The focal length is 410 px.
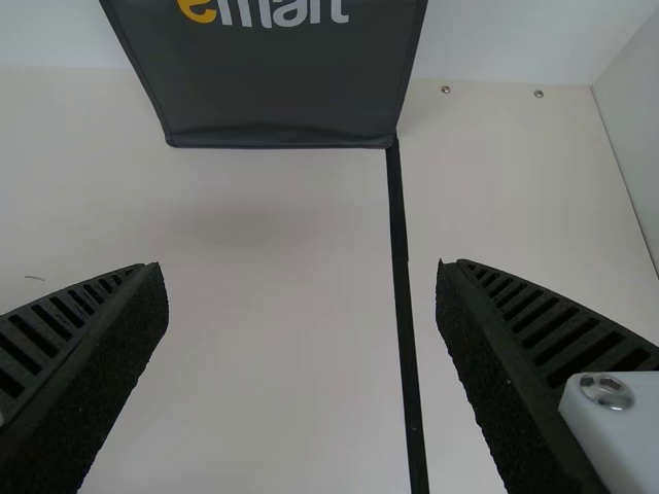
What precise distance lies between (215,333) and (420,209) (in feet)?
0.923

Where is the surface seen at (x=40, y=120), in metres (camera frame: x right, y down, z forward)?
(-0.386, -0.168, 0.533)

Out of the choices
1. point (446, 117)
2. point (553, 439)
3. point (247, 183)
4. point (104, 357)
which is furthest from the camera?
point (446, 117)

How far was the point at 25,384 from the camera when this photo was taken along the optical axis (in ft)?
0.226

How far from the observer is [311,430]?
390 millimetres

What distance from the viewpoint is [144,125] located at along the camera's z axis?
0.537 meters

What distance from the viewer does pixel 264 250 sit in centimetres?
46.8

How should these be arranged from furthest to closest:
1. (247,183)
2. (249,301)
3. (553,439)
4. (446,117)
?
(446,117) → (247,183) → (249,301) → (553,439)

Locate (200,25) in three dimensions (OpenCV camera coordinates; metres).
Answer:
(-0.117, -0.200, 0.362)

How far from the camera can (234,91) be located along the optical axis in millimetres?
437

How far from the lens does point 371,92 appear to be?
17.69 inches

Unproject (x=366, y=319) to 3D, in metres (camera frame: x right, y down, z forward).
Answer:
(0.039, 0.079, 0.440)

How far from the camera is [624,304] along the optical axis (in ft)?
1.524

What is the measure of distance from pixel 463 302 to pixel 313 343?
34.7 centimetres

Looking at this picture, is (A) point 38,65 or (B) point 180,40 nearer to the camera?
(B) point 180,40

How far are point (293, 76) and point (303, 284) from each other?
22.2 centimetres

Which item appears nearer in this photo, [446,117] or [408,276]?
[408,276]

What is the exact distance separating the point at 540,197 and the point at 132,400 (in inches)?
20.79

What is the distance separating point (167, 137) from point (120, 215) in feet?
0.382

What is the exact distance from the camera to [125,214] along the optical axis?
1.576 ft

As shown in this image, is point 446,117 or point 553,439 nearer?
point 553,439

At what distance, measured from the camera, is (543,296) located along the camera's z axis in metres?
0.089
